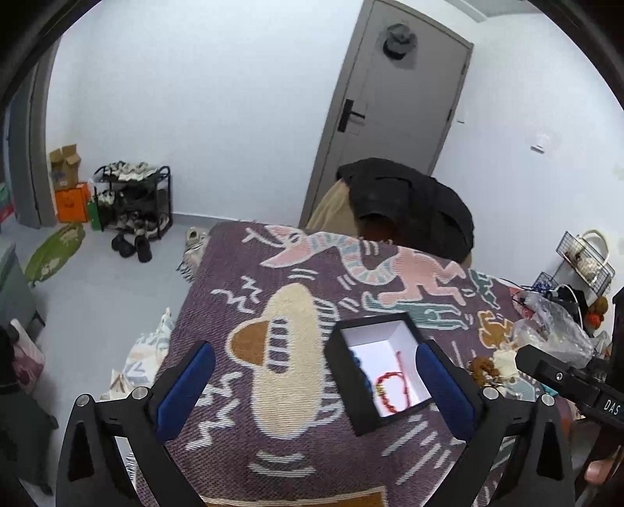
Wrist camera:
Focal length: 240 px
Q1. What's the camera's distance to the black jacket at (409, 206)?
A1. The depth is 652 millimetres.

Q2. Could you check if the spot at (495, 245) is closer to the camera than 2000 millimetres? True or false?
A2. true

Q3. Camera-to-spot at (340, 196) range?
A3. 639 millimetres, roughly.

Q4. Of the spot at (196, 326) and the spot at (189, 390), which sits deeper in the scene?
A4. The spot at (196, 326) is further.

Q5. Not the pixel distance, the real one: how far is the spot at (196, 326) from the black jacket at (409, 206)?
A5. Roughly 632 millimetres.

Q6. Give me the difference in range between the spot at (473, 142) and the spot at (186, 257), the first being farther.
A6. About 732 millimetres.

